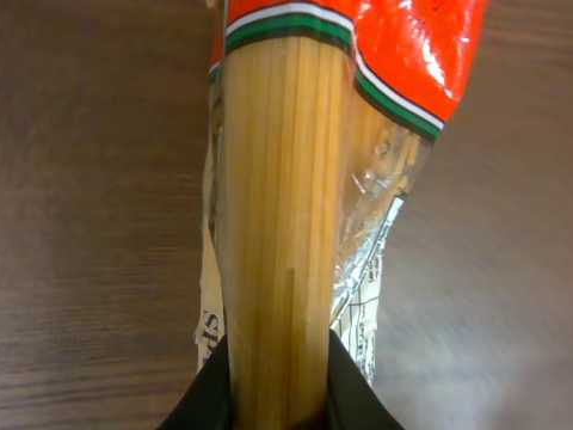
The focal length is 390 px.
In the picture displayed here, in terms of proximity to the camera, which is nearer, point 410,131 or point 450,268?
point 410,131

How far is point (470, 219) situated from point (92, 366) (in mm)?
174

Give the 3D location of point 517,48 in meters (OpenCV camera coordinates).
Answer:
(0.105, -0.076, 0.176)

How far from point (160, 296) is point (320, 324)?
101mm

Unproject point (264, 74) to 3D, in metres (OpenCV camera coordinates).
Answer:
(-0.004, -0.022, 0.062)

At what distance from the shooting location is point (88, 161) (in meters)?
0.138

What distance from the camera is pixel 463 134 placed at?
175 mm

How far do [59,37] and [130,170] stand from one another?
0.163ft

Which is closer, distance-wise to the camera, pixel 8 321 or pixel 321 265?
pixel 321 265

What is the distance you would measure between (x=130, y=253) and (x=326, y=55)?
11.3 centimetres

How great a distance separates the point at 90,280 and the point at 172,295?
0.100 ft

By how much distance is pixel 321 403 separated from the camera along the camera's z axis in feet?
0.224

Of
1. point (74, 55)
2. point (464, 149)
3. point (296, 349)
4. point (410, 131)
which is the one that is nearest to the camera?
point (296, 349)

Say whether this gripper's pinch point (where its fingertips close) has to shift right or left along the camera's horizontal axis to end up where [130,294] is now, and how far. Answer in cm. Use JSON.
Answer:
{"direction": "left", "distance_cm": 5.8}

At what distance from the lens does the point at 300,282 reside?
0.209 ft

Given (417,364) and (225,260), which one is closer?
(225,260)

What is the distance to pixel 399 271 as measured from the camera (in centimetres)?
17.6

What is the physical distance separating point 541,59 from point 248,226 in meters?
0.185

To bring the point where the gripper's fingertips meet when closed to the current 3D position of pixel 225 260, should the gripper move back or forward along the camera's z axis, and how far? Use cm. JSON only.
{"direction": "back", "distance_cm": 2.5}

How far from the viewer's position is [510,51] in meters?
0.175

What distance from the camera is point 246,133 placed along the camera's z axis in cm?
6.4

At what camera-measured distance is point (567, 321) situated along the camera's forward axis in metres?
0.207

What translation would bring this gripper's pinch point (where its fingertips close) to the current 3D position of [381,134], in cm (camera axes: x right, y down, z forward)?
(2.7, -5.5, 0.7)

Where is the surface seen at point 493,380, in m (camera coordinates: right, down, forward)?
(0.107, 0.085, 0.199)

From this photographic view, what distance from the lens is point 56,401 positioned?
0.146m

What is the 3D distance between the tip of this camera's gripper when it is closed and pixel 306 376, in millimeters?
31

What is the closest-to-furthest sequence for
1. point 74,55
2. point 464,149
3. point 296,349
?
point 296,349, point 74,55, point 464,149
